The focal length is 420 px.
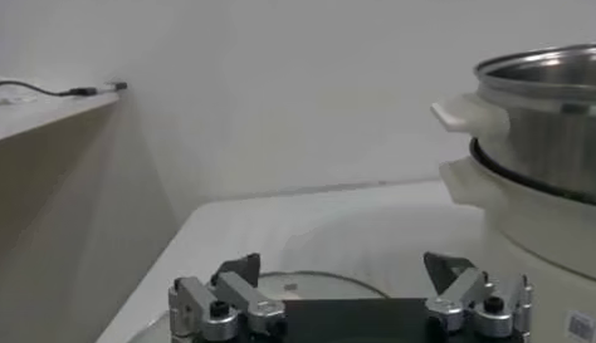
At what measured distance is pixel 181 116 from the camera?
0.734 m

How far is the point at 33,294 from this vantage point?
35.03 inches

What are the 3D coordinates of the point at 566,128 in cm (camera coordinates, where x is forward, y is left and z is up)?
(25.2, -16.9, 2.7)

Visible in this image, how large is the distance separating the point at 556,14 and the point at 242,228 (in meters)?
0.586

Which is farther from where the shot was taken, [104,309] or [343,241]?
[104,309]

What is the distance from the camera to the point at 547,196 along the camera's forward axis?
0.269 meters

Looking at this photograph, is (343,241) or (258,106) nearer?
(343,241)

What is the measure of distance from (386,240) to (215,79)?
39.2 cm

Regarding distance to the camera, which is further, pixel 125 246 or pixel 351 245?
pixel 125 246

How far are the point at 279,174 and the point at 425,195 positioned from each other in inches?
10.04

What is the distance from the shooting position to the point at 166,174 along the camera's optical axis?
77.1cm

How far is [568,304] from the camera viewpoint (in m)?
0.285

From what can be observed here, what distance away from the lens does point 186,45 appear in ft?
2.283

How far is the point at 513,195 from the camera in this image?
30.1 centimetres

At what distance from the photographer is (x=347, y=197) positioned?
0.694 metres

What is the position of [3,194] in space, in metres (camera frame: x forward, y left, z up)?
(0.822, 0.567, -0.043)

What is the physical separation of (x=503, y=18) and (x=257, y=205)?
19.65 inches
